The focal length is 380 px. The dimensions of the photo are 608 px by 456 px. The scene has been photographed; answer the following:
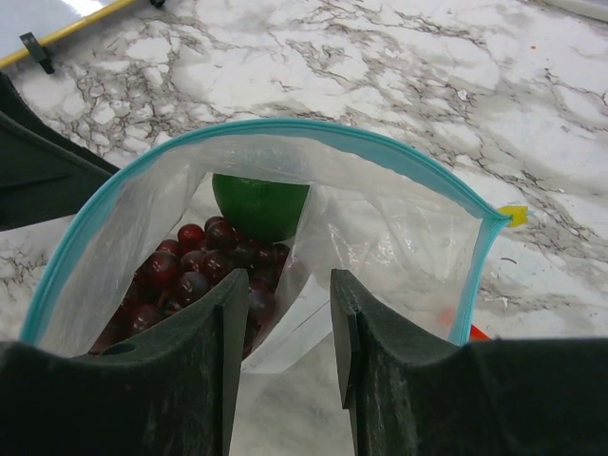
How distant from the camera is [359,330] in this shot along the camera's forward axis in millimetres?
89

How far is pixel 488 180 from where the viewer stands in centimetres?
30.4

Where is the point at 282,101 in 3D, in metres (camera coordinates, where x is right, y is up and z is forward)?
(-0.023, 0.126, 0.365)

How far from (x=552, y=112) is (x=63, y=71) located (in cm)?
50.9

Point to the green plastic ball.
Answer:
(259,202)

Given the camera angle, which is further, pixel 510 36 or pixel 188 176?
pixel 510 36

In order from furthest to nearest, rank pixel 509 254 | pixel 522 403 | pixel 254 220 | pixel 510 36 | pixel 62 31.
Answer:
pixel 62 31
pixel 510 36
pixel 509 254
pixel 254 220
pixel 522 403

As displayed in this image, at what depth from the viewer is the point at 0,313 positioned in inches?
11.97

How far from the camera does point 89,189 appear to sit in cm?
22.6

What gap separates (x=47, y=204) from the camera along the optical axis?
0.713ft

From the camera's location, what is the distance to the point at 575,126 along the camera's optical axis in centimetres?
31.6

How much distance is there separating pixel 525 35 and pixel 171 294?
405 mm

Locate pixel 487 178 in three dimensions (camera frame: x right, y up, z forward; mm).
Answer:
(150, 42, 305)

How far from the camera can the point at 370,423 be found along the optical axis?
68mm

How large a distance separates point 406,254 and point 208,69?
0.285 metres

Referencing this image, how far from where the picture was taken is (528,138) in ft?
1.039

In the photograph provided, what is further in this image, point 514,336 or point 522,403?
point 514,336

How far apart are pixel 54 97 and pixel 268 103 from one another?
9.58 inches
